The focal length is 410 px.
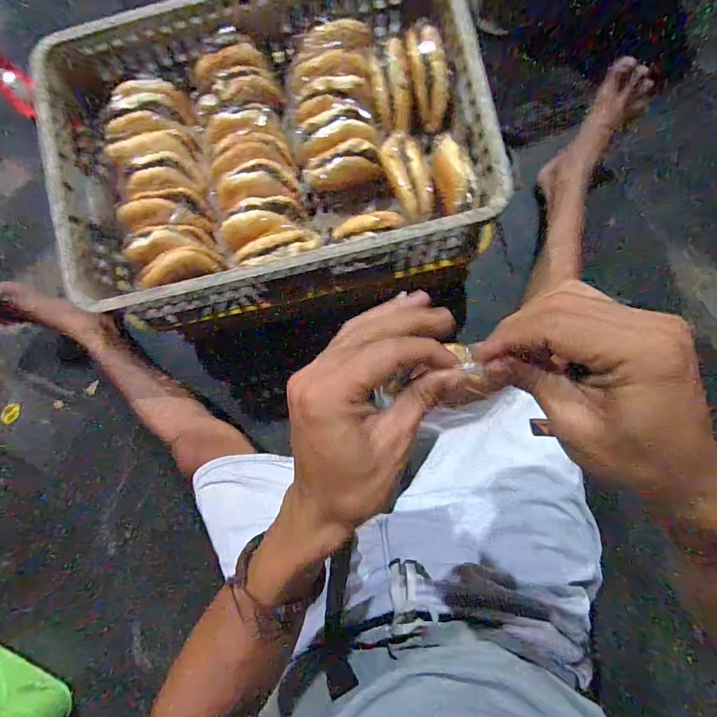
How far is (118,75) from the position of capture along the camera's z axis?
646 mm

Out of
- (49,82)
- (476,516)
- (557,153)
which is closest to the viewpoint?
(476,516)

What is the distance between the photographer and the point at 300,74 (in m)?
0.658

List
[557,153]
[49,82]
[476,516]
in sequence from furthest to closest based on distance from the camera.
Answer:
[557,153] → [49,82] → [476,516]

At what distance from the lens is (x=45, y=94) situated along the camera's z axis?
0.596 m

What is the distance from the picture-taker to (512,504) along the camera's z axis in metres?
0.472

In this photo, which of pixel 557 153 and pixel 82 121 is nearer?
pixel 82 121

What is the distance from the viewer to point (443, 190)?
0.612m

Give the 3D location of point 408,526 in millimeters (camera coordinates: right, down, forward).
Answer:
(62, 210, 501)

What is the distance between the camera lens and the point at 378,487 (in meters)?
0.217

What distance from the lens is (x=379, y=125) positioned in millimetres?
648

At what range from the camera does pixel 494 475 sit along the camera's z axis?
0.507 metres

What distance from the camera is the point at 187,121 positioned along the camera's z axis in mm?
685

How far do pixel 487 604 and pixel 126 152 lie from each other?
0.762 metres

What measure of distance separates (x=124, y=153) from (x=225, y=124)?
153mm

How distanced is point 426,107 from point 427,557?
0.635m

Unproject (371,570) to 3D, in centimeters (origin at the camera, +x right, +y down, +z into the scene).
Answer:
(1.6, 24.8, 47.1)

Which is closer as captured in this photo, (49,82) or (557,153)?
(49,82)

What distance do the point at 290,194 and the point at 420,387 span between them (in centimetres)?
52.3

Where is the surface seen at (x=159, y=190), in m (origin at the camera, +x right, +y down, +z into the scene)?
(-0.293, -0.244, 0.625)

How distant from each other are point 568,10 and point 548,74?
0.260 ft

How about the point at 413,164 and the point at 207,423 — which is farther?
the point at 207,423

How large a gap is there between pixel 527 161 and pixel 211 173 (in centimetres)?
54.9
